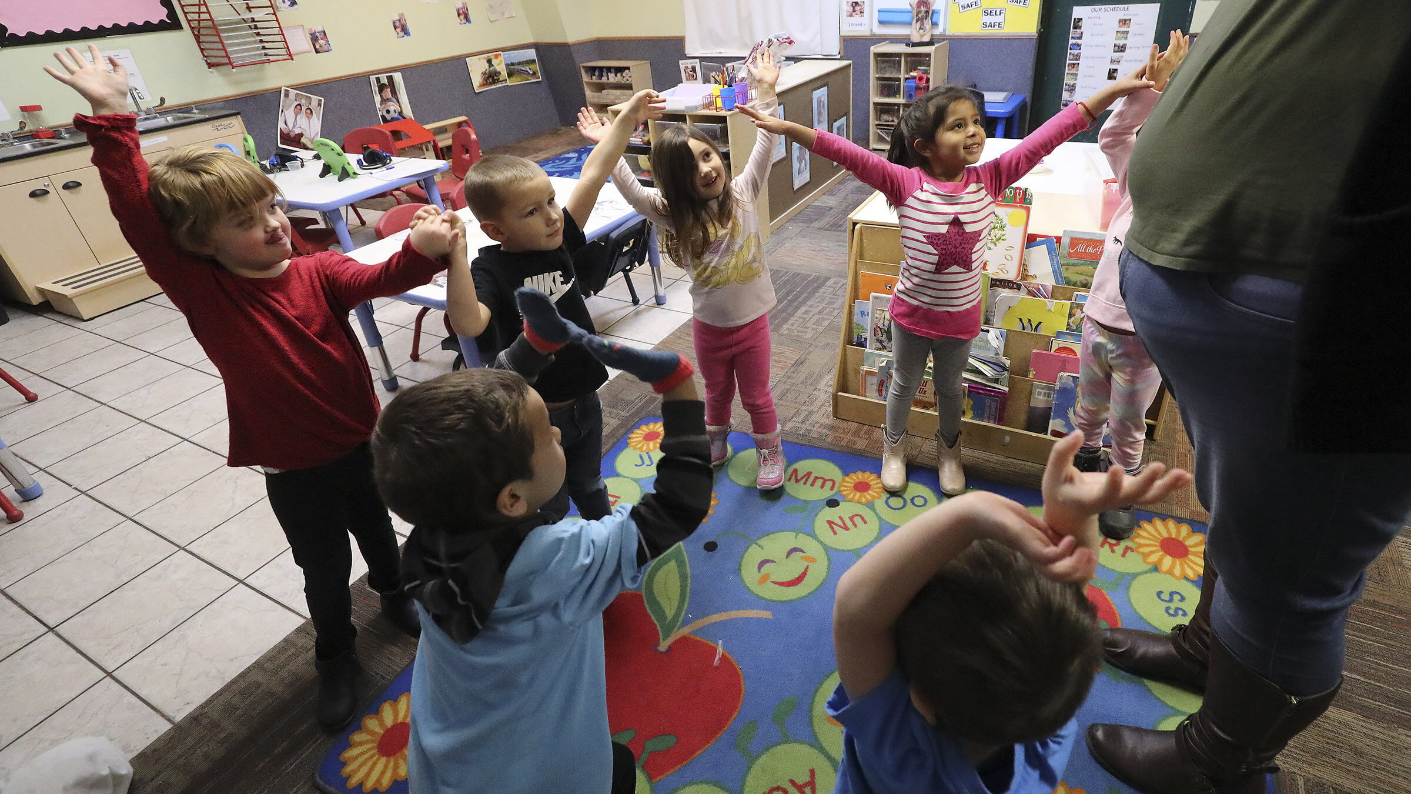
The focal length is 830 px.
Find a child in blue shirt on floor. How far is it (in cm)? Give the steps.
Position in the image: (977, 636)
Edges: (869, 791), (1109, 469)
Apparent span = sqrt((1109 - 869)**2 + (791 - 469)**2) = 402 px
Actual span ~ 43.8 cm
Depth = focal length * actual span / apparent span = 830 * 43.8 / 402 = 90.4 cm
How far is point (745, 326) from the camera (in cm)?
221.2
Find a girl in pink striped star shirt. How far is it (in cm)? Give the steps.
Position in the image: (940, 240)
Edges: (902, 486), (965, 88)
Apparent span = sqrt((965 - 902)**2 + (486 - 88)**2) = 403 px
Actual span ~ 95.9 cm
Depth = focal length * actual span / apparent span = 830 * 95.9 / 403 = 197.5 cm
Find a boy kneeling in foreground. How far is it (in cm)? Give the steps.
Position in the image: (525, 568)
Edges: (500, 793), (551, 301)
Apparent span = sqrt((551 - 500)**2 + (793 - 301)**2) = 495 px
Actual span ~ 67.1 cm
Depth = focal length * actual span / apparent span = 830 * 67.1 / 495 = 112.5 cm
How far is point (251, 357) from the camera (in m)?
1.543
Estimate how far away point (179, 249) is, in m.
1.482
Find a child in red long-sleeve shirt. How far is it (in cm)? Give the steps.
Position in the image: (271, 350)
Edges: (90, 46), (413, 633)
Apparent span = sqrt((413 - 90)**2 + (633 - 46)**2) = 670 px
Actual span ~ 127.6 cm
Depth = focal length * actual span / apparent span = 830 * 127.6 / 670 = 158.1 cm
